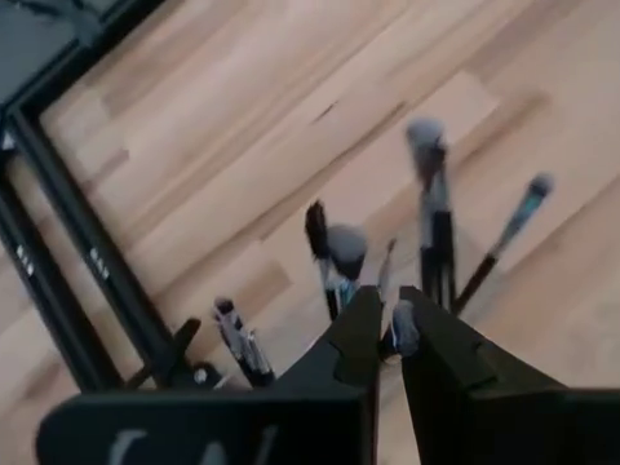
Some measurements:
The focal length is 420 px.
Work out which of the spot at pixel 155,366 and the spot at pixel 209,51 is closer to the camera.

spot at pixel 155,366

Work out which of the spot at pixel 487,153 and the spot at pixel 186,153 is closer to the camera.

spot at pixel 487,153

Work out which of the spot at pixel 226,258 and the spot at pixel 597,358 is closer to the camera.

spot at pixel 597,358

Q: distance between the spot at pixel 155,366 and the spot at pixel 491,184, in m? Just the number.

0.286

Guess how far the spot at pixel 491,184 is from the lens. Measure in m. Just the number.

0.293

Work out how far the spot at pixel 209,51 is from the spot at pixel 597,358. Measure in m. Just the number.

0.396

